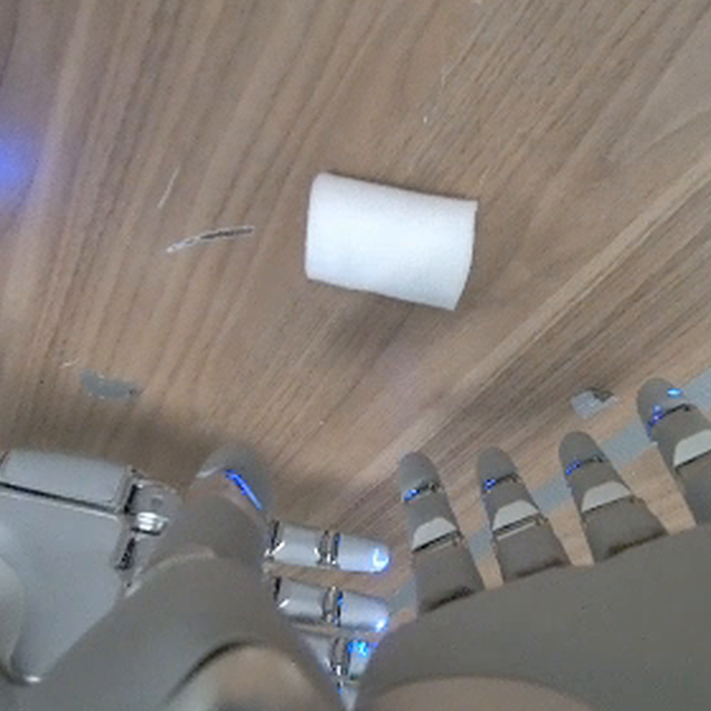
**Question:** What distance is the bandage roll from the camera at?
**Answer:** The camera is 18.0cm from the bandage roll.

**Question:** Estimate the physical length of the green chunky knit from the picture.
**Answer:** The camera can't see the green chunky knit from here.

